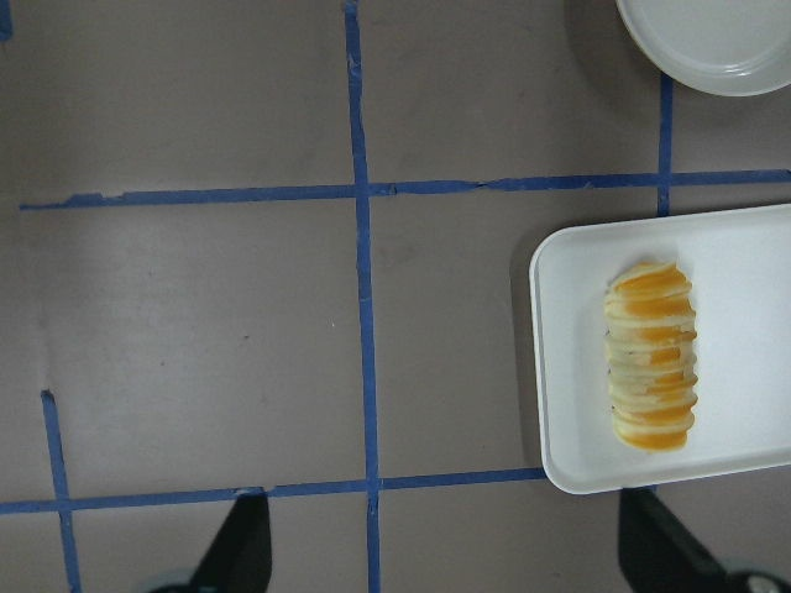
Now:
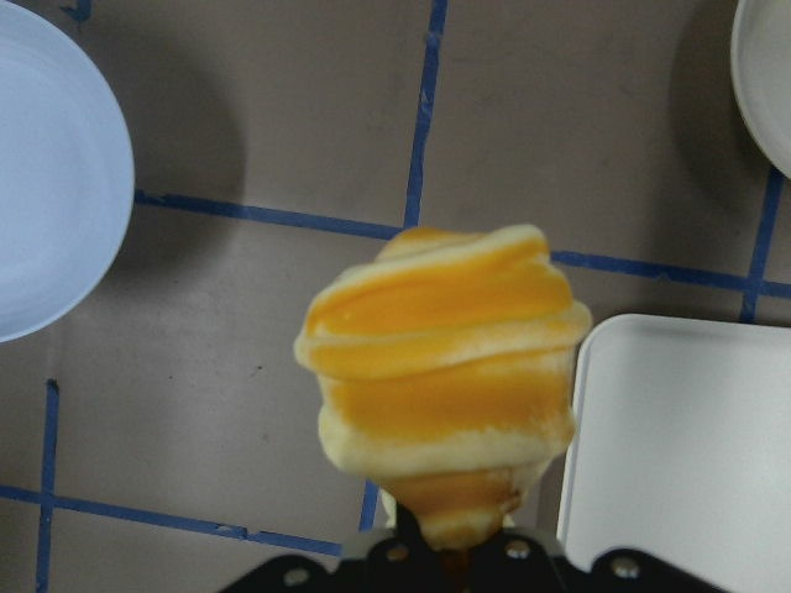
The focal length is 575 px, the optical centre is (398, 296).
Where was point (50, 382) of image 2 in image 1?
[43, 393]
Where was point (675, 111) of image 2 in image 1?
[573, 39]
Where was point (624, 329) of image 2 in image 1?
[565, 241]
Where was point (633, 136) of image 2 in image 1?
[541, 66]
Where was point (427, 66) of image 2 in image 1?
[348, 31]
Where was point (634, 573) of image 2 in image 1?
on the gripper
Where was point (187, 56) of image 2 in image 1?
[118, 56]
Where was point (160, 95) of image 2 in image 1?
[98, 98]
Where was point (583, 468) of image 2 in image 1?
[551, 367]
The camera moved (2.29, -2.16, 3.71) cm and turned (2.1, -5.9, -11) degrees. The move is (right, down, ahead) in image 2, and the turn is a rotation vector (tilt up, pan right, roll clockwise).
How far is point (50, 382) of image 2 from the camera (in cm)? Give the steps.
In image 1: (43, 393)
Lens distortion: small
Corrected for the turn = (43, 393) rotated by (-2.1, 5.9, 11) degrees = (105, 348)
Disparity in x = 105 − 50 = 55 px
Pixels from centre = 105 − 398 = -293 px
Depth = (focal length × move right − pixels from centre × move ahead) / disparity = (575 × 2.29 − (-293) × 3.71) / 55 = (1316.75 − (-1087.03)) / 55 = 2403.78 / 55 = 43.7 cm
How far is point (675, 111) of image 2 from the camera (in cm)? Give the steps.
In image 1: (573, 39)
Lens distortion: small
Corrected for the turn = (573, 39) rotated by (-2.1, 5.9, 11) degrees = (682, 98)
Disparity in y = 98 − 111 = -13 px
Pixels from centre = 98 − 296 = -198 px
Depth = (focal length × move down − pixels from centre × move ahead) / disparity = (575 × (-2.16) − (-198) × 3.71) / (-13) = (-1242 − (-734.58)) / (-13) = -507.42 / (-13) = 39.0 cm
